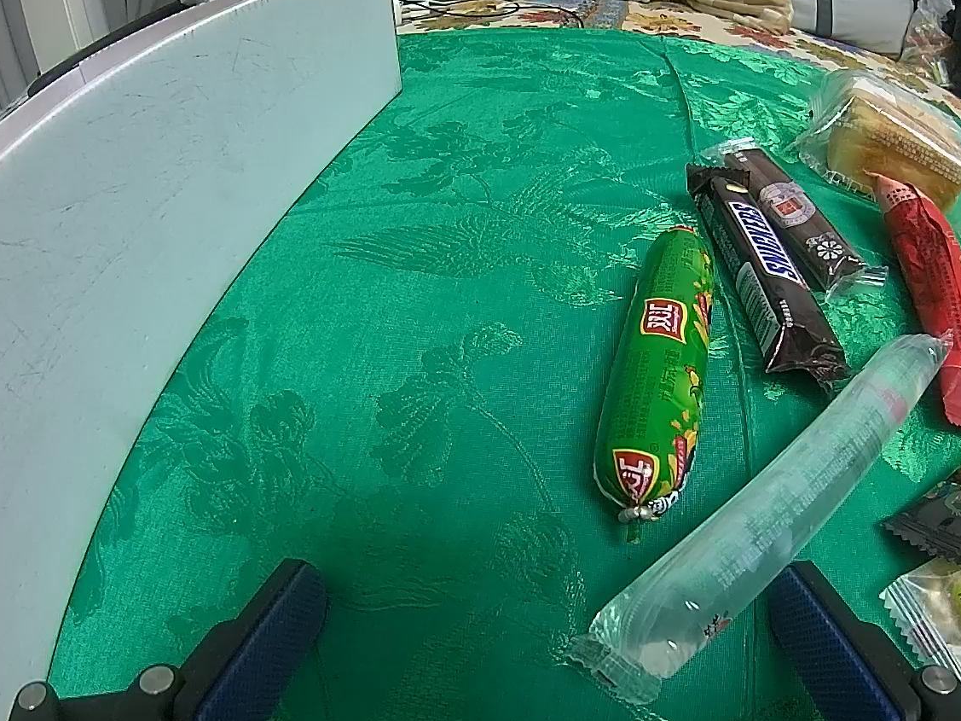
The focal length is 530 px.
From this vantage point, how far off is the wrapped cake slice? 18.6 centimeters
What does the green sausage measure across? 2.4 centimeters
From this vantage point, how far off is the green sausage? 12.5 centimeters
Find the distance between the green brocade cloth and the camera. 16.5 centimeters
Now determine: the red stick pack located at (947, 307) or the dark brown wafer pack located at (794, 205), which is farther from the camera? the dark brown wafer pack
